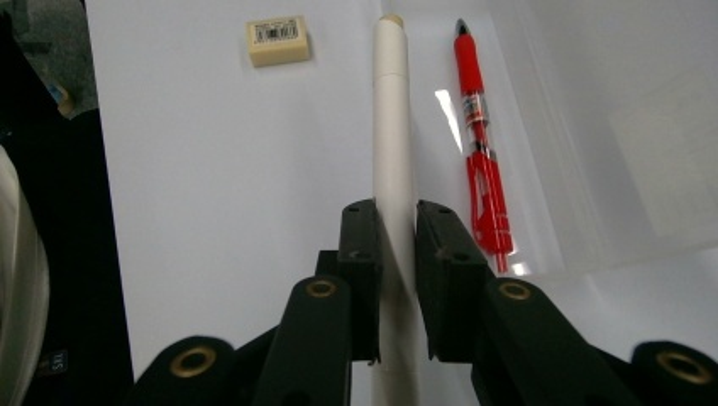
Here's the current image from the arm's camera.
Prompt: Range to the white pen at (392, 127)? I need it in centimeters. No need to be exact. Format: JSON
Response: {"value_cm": 10}

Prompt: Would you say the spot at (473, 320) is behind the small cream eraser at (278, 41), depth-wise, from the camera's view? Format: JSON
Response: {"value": false}

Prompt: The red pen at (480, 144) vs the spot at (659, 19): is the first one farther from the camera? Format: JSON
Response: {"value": false}

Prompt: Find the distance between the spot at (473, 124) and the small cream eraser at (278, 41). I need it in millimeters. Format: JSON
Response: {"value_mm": 113}

